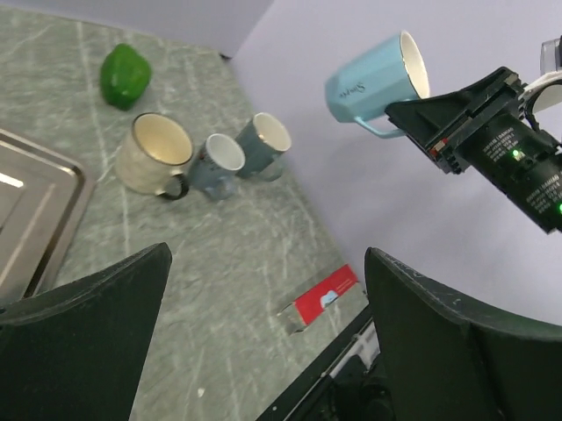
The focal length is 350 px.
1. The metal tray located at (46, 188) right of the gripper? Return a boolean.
False
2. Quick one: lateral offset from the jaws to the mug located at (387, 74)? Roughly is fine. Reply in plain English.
The TCP must translate sideways to align with the mug located at (387, 74), by 12 centimeters right.
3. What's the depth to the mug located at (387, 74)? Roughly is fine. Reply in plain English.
Measured from the camera, the mug located at (387, 74) is 38 centimeters away.
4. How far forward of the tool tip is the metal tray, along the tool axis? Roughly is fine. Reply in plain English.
Depth-wise, along the approach, the metal tray lies in front of the fingers by 21 centimeters.
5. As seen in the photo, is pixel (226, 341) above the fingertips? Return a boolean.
False.
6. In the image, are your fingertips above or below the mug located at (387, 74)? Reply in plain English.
The fingertips appear below the mug located at (387, 74) in the image.
